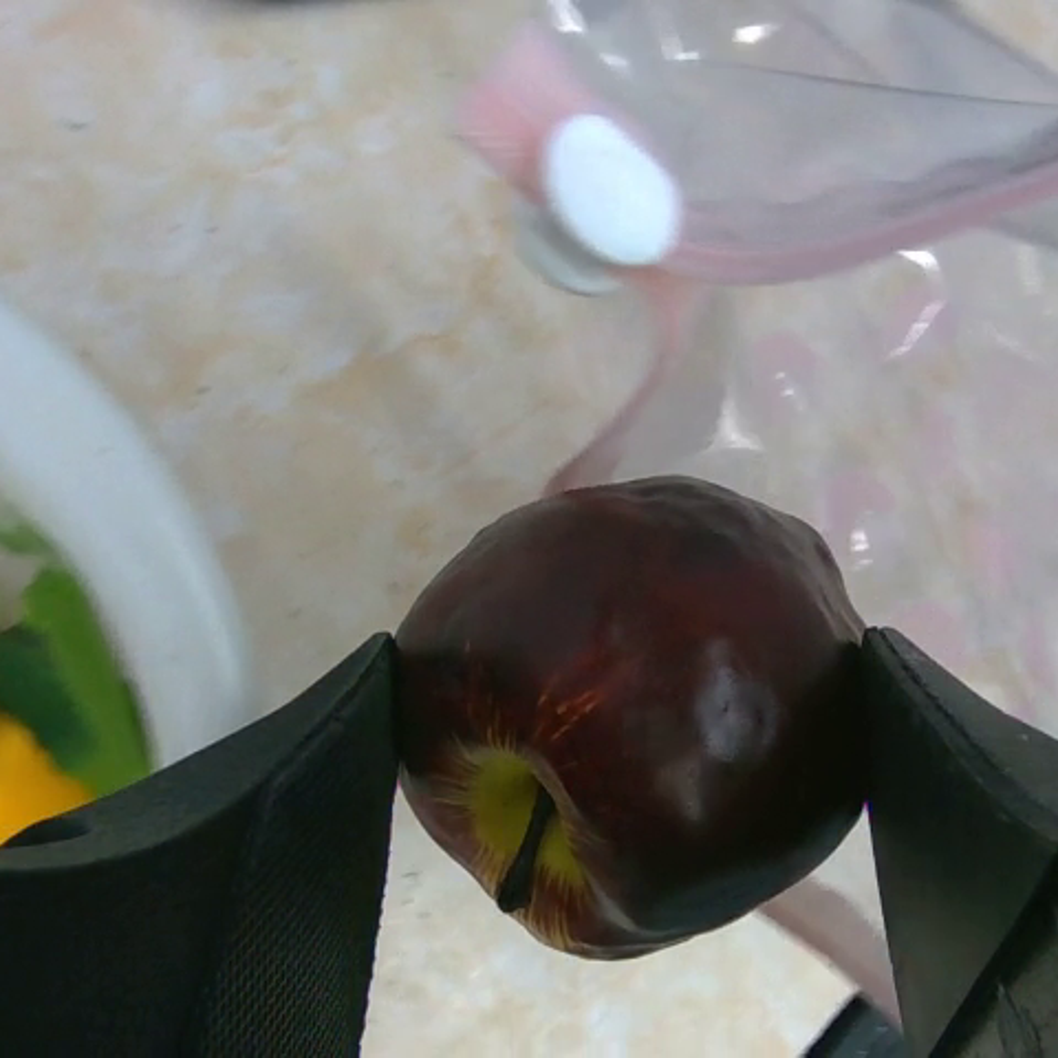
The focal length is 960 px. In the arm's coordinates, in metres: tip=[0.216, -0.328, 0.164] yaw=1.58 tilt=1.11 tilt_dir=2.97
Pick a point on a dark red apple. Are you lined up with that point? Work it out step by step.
Dark red apple: at (635, 743)
Where the gripper would land, going straight down: (641, 652)
Gap right in the image ~ -0.011 m
Gap up in the image ~ -0.014 m
Image right, in the arm's axes = (cos(yaw), sin(yaw)) = (cos(1.58), sin(1.58)) = (-0.009, 1.000)
Image up, in the arm's axes = (-sin(yaw), cos(yaw)) = (-1.000, -0.009)
Move = gap right * image right + gap up * image up = -0.011 * (-0.009, 1.000) + (-0.014) * (-1.000, -0.009) = (0.014, -0.011) m
New position = tip + move = (0.216, -0.328) + (0.014, -0.011) = (0.230, -0.339) m
Distance to move = sqrt(0.014**2 + (-0.011)**2) = 0.018 m
Lined up (within 0.02 m)? 0.018 < 0.02, so yes
